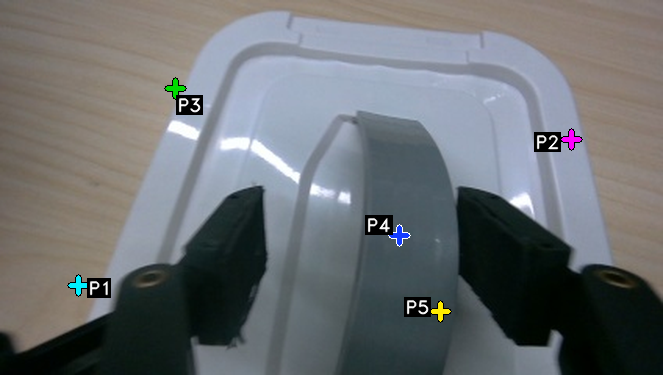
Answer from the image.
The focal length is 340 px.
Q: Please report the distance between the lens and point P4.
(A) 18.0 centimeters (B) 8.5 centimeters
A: (B) 8.5 centimeters
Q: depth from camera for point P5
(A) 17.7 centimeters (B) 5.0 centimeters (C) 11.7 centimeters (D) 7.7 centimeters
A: (D) 7.7 centimeters
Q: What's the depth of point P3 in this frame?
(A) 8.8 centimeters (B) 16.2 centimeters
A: (B) 16.2 centimeters
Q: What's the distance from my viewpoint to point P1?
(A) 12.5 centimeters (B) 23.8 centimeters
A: (A) 12.5 centimeters
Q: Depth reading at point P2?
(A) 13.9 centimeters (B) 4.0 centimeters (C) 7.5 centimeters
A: (A) 13.9 centimeters
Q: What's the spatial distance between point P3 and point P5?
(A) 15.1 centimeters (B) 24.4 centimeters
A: (A) 15.1 centimeters
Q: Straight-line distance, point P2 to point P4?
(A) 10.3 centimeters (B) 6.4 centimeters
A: (A) 10.3 centimeters
